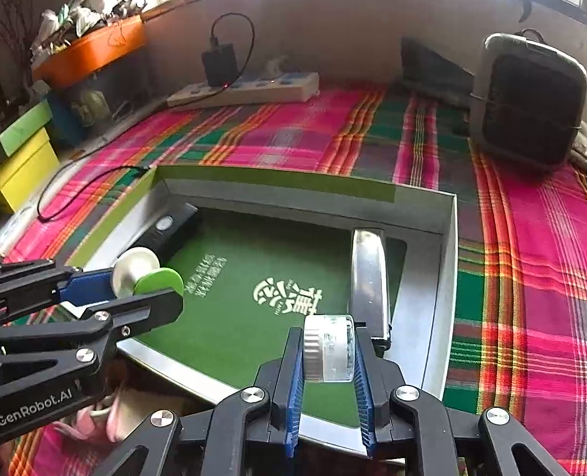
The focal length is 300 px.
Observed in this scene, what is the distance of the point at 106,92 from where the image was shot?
1.517 feet

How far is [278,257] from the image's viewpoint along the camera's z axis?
7.48 inches

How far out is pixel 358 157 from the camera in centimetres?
26.4

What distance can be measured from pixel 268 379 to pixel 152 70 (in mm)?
697

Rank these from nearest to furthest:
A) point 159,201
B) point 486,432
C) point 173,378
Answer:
point 486,432, point 173,378, point 159,201

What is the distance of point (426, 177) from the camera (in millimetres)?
233

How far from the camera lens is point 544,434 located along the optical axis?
0.273 feet

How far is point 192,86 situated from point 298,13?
8.97 inches

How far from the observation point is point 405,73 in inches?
15.07

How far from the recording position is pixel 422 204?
169 mm

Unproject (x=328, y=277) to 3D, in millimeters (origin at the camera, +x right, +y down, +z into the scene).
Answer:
(20, 23, 173)

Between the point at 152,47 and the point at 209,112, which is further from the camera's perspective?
the point at 152,47

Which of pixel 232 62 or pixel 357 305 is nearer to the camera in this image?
pixel 357 305

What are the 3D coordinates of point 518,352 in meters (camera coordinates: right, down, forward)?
(0.122, 0.061, 0.119)

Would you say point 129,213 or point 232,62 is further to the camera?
point 232,62

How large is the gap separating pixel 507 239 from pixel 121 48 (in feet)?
2.216

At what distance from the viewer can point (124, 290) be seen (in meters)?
0.138

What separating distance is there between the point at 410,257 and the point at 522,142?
185 millimetres

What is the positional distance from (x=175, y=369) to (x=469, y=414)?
5.71 inches

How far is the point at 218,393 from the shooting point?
13.3cm

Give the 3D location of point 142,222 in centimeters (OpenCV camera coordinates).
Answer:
(-13.3, -1.6, 23.8)

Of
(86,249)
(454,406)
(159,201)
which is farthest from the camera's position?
(159,201)

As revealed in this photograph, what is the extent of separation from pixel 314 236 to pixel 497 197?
6.24 inches
